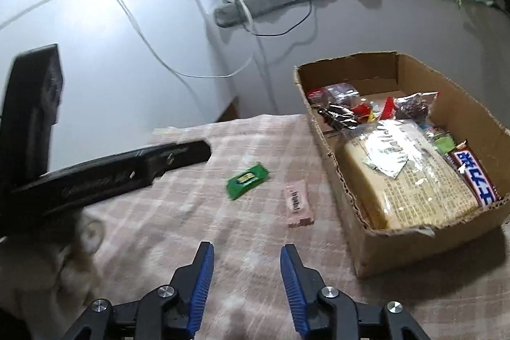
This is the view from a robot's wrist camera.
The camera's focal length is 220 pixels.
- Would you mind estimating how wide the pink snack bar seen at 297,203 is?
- My estimate is 2.0 centimeters.
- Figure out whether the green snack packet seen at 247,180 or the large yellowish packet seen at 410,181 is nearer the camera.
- That would be the large yellowish packet.
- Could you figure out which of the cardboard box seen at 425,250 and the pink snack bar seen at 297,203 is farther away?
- It would be the pink snack bar.
